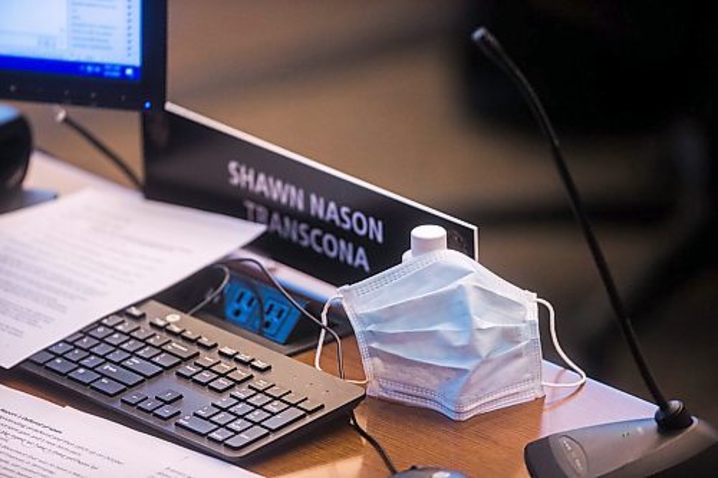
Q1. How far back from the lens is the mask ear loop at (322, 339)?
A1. 5.5 feet

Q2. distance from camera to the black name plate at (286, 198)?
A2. 5.9 feet

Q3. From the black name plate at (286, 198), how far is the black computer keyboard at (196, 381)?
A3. 0.9 feet

